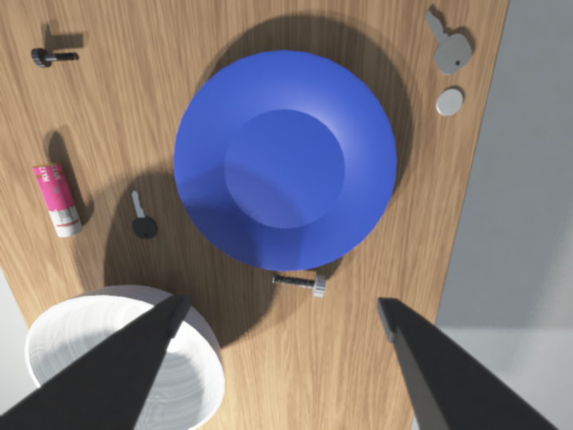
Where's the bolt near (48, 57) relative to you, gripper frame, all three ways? Left 201mm; up 88mm; forward 182mm.
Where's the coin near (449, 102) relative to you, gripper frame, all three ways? Right 134mm; up 54mm; forward 193mm.
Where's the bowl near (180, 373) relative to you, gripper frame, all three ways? Left 137mm; down 260mm; forward 163mm.
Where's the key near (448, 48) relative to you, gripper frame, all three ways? Right 124mm; up 94mm; forward 193mm.
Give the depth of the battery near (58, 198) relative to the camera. 272mm.
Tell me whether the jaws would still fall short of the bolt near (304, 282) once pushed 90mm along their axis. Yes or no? Yes.
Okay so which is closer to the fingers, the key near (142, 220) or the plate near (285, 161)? The plate.
